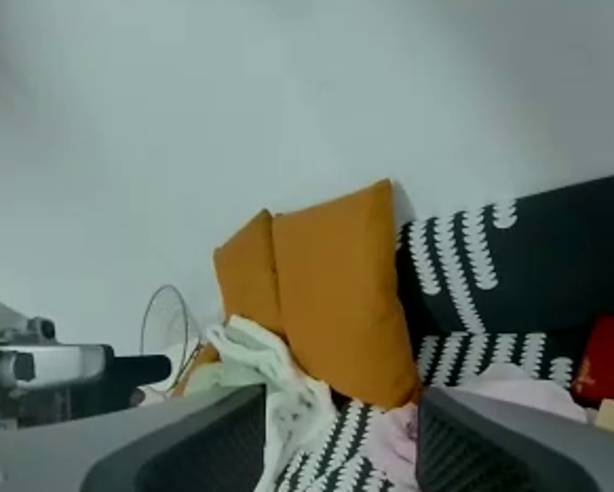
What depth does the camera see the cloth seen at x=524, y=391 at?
Depth: 19.0 in.

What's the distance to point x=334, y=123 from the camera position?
About 27.3 in from the camera.

